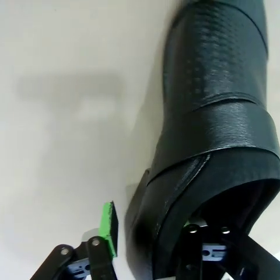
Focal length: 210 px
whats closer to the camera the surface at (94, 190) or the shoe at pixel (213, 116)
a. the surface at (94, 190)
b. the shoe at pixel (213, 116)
b
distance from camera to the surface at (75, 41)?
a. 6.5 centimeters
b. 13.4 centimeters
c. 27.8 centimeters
b
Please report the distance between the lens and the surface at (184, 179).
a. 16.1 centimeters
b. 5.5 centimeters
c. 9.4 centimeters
c
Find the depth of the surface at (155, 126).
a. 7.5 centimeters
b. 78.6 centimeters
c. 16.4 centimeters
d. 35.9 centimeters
c
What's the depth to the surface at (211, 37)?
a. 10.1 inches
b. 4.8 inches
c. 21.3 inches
b
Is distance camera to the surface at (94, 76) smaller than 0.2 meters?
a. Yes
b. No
a
